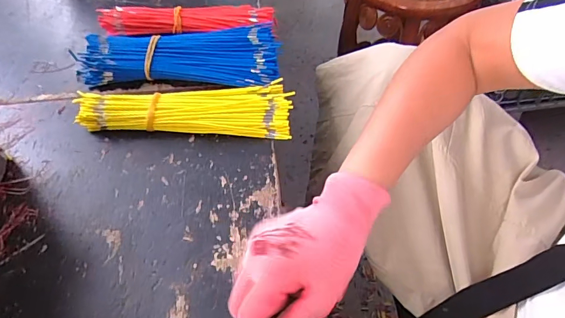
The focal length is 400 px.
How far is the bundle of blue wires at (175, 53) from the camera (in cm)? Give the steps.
Opposite edges: (72, 55), (280, 45)
True size: about 26.6 cm
Size in the image = sqrt((280 - 72)^2 + (55 - 45)^2) = 208 px
Depth = focal length * true size / size in the image = 400 * 26.6 / 208 = 51.2 cm
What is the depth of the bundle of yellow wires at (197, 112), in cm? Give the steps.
Opposite edges: (78, 108), (292, 108)
True size: about 25.0 cm
Size in the image = 292 - 78 = 214 px
Depth = focal length * true size / size in the image = 400 * 25.0 / 214 = 46.7 cm
